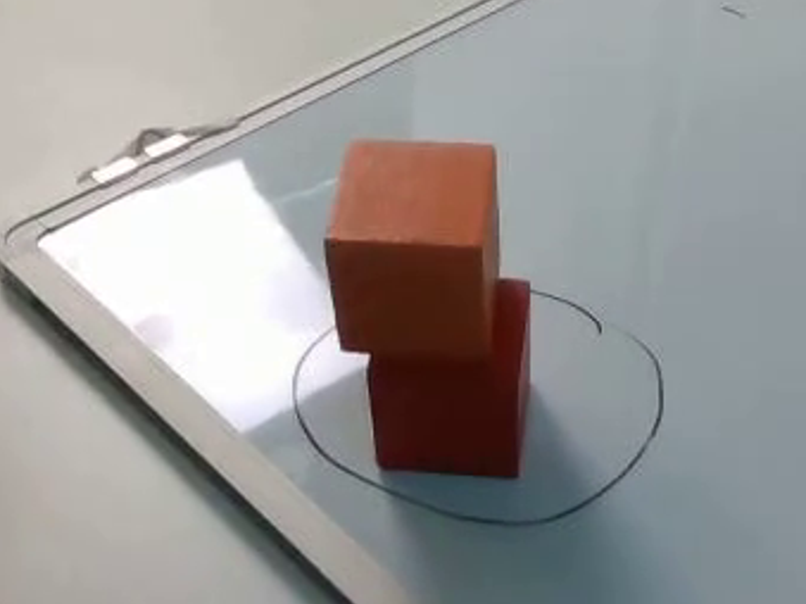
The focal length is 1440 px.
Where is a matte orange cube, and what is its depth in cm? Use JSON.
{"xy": [412, 241], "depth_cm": 43.7}
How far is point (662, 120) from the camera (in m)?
0.65
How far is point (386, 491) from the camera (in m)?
0.51
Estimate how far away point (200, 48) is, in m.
0.70
